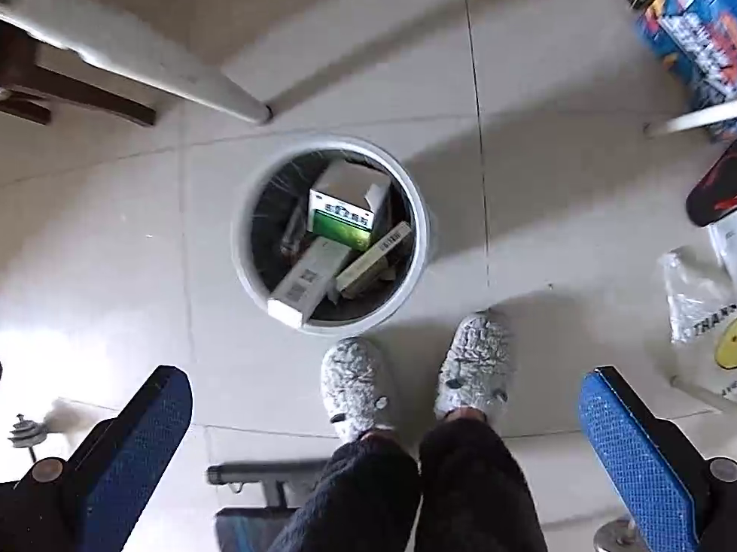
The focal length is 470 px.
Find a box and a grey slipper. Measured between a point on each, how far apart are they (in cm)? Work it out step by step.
Box: pixel (348, 199), depth ≈ 57.5 cm
Grey slipper: pixel (357, 383), depth ≈ 75.8 cm
Offset across the image ≈ 29.2 cm
Depth offset = 75.8 - 57.5 = 18.3 cm
Distance = √(offset across the image² + depth offset²) = √(29.2² + 18.3²) = 34.5 cm
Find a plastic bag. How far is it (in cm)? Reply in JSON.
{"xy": [720, 329], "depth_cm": 63.6}
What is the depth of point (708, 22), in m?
0.534
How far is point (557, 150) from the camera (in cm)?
77.8
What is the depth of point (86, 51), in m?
0.390
